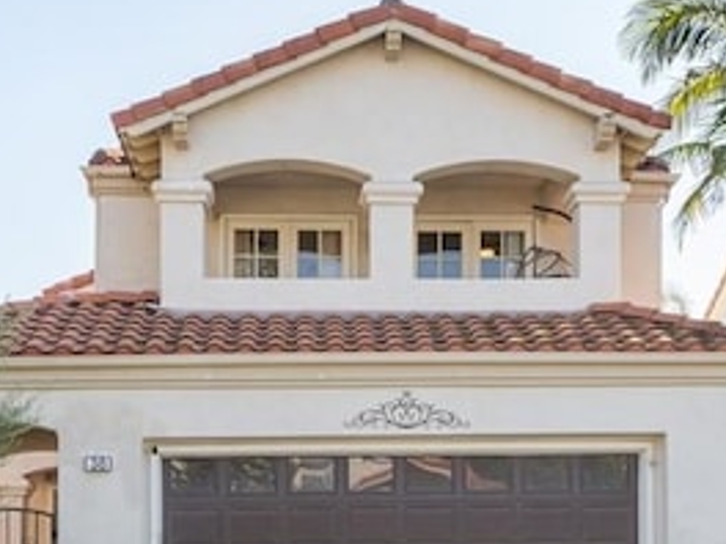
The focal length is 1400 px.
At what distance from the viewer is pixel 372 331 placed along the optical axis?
15090 mm

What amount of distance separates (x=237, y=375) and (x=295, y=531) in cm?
174

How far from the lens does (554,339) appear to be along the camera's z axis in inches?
582

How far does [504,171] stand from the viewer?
17.3 m

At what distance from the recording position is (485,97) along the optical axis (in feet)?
55.5

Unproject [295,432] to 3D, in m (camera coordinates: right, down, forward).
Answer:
(-0.70, 1.66, 14.35)

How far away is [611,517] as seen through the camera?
1462 centimetres

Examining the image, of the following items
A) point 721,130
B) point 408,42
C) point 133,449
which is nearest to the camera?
point 133,449

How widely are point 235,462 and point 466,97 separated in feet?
17.7

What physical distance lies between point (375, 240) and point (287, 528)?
153 inches

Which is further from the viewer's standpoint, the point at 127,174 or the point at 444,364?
the point at 127,174

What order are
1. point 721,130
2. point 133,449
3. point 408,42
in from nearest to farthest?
1. point 133,449
2. point 408,42
3. point 721,130

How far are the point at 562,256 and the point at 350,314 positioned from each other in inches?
127

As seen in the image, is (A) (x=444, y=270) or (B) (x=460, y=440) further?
(A) (x=444, y=270)

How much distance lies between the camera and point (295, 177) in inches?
702

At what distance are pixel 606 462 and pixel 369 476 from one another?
252 cm

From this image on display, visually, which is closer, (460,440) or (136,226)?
(460,440)

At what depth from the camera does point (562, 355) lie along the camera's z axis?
1441 centimetres

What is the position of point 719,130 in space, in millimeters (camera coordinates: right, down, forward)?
(5470, -2161, 21782)

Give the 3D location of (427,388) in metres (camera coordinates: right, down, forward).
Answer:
(0.67, 1.22, 14.46)

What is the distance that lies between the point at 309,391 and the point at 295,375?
22cm

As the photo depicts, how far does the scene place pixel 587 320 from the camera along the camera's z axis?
51.8 feet

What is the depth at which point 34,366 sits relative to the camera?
14.2 meters
